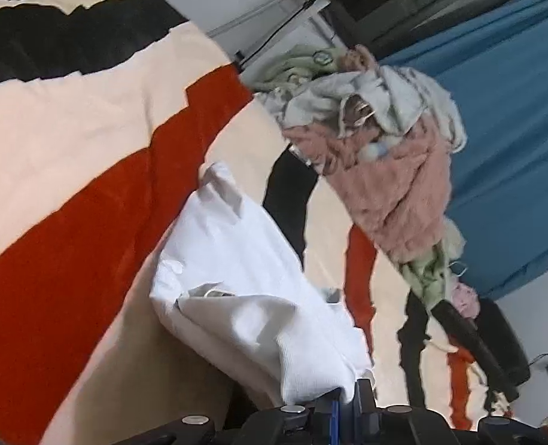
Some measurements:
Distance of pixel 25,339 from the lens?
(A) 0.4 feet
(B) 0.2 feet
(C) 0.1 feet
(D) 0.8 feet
D
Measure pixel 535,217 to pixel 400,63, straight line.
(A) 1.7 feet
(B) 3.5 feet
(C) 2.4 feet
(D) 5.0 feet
B
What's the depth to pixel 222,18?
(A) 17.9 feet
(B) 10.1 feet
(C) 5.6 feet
C
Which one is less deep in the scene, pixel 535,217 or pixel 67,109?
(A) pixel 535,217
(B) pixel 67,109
B
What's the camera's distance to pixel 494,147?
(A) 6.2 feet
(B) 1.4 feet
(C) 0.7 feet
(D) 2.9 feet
A
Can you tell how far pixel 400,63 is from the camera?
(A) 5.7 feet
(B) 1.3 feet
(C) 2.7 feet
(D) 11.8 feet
A
